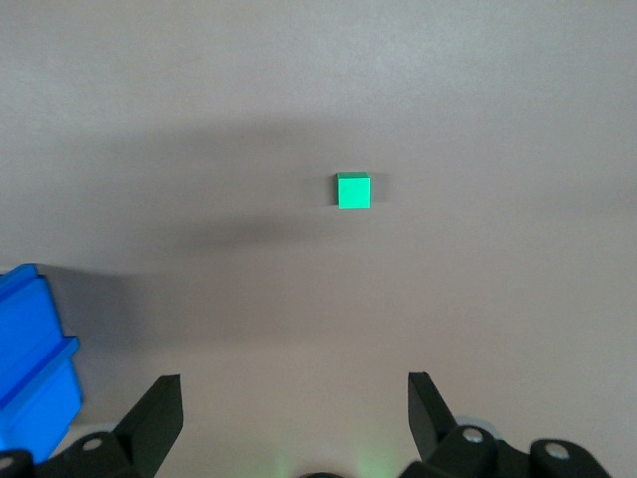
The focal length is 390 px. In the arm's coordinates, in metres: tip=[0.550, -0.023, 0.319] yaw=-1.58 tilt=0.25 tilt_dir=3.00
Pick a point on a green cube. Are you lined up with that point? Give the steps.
Green cube: at (354, 184)
Spot straight below the gripper: (317, 194)
Gap right in the image ≈ 0.042 m
Gap up in the image ≈ 0.018 m
Image right, in the arm's axes = (cos(yaw), sin(yaw)) = (cos(-1.58), sin(-1.58)) = (-0.009, -1.000)
Image up, in the arm's axes = (-sin(yaw), cos(yaw)) = (1.000, -0.009)
Move = gap right * image right + gap up * image up = 0.042 * (-0.009, -1.000) + 0.018 * (1.000, -0.009) = (0.018, -0.042) m
Target = tip + move = (0.550, -0.023) + (0.018, -0.042) = (0.568, -0.065) m
Distance to move = sqrt(0.018^2 + (-0.042)^2) = 0.046 m
Lined up (within 0.02 m)? 0.046 >= 0.02, so no
